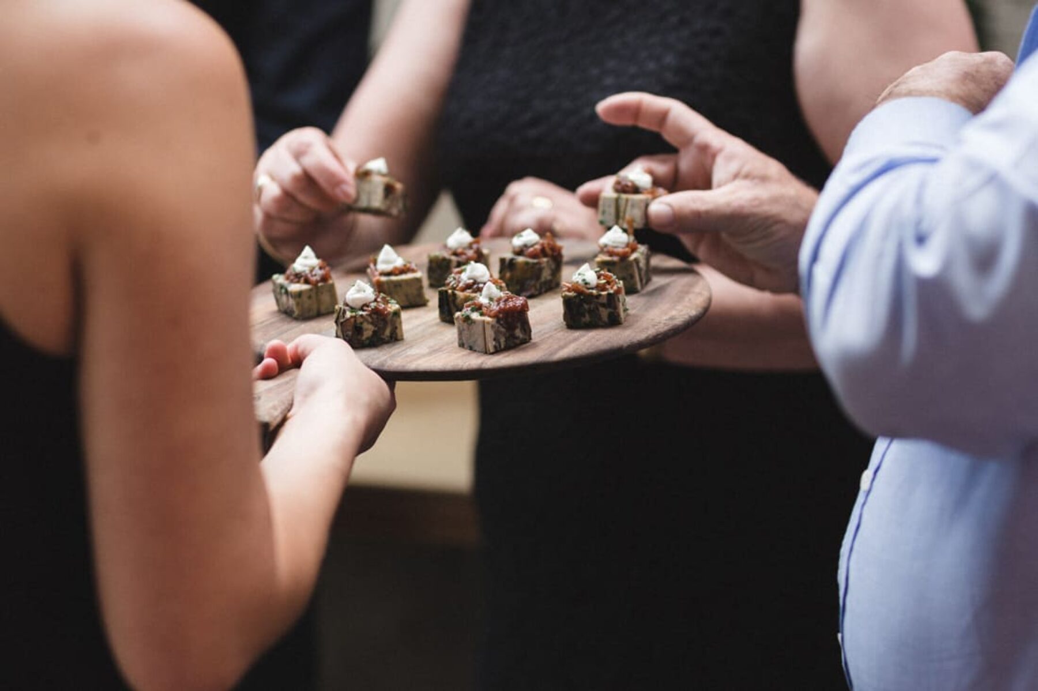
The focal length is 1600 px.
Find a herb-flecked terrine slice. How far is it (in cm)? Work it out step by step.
Pixel: (493, 321)
Endpoints: (458, 330), (529, 312)
Size in pixels = sqrt((529 - 458)^2 + (330 - 312)^2) = 73 px
True size ≈ 5.2 cm
Distance = focal length * true size / size in pixels = 1600 * 5.2 / 73 = 114.0 cm
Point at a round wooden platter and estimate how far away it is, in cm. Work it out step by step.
Pixel: (547, 324)
Endpoints: (254, 339), (709, 305)
Size in pixels = sqrt((709 - 254)^2 + (339 - 305)^2) = 456 px
True size ≈ 33.7 cm
Distance = focal length * true size / size in pixels = 1600 * 33.7 / 456 = 118.2 cm
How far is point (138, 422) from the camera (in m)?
0.834
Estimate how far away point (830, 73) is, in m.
1.305
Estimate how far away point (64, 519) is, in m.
0.883
